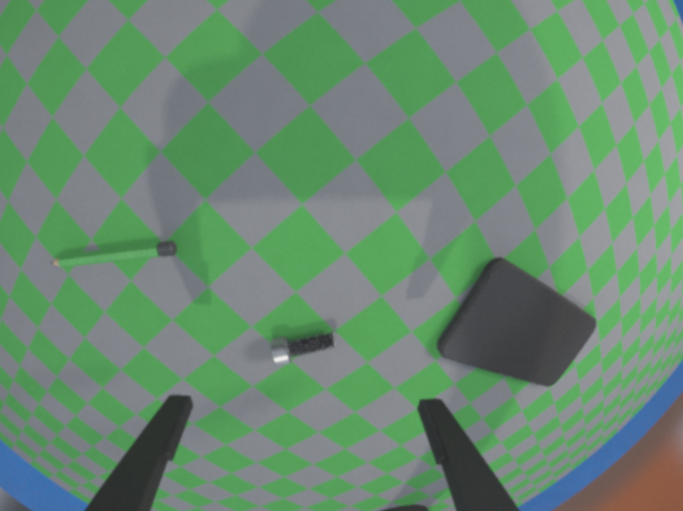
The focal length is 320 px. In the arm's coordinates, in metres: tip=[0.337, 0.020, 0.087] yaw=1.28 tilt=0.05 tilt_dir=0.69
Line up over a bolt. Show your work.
Bolt: pixel (299, 347)
Where the gripper would land: (302, 351)
Error right in the picture ~ -0.001 m
Error up in the picture ~ 0.002 m
Picture right, in the arm's axes = (cos(yaw), sin(yaw)) = (cos(1.28), sin(1.28)) = (0.287, 0.958)
Picture up, in the arm's axes = (-sin(yaw), cos(yaw)) = (-0.958, 0.287)
Move = error right * picture right + error up * picture up = -0.001 * (0.287, 0.958) + 0.002 * (-0.958, 0.287) = (-0.002, 0.000) m
Target = tip + move = (0.337, 0.020) + (-0.002, 0.000) = (0.335, 0.020) m
Length of the move = sqrt((-0.002)**2 + 0.000**2) = 0.002 m
Lined up to begin with (within 0.02 m)? 0.002 < 0.02, so yes
